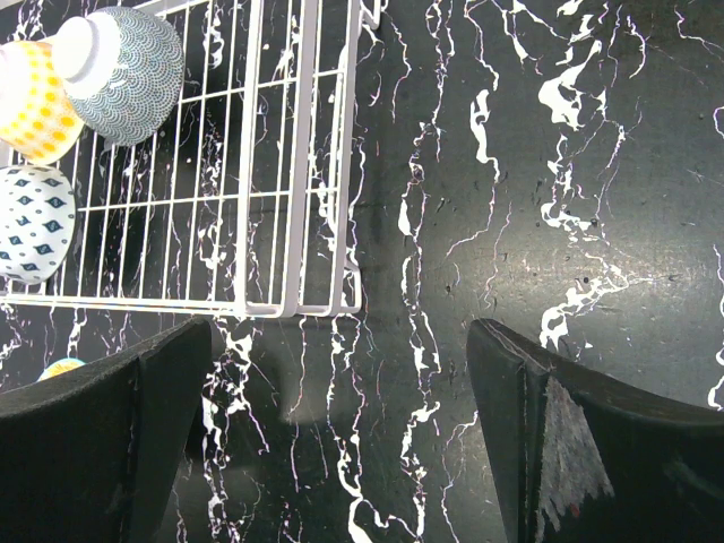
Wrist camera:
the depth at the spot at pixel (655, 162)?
Roughly 26.4 cm from the viewpoint.
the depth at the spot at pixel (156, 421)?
Roughly 10.7 cm from the viewpoint.
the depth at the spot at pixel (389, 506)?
Roughly 31.4 cm from the viewpoint.
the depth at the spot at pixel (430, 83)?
Roughly 32.7 cm from the viewpoint.
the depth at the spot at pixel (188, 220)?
Roughly 41.3 cm from the viewpoint.
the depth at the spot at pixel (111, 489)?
Roughly 8.7 cm from the viewpoint.
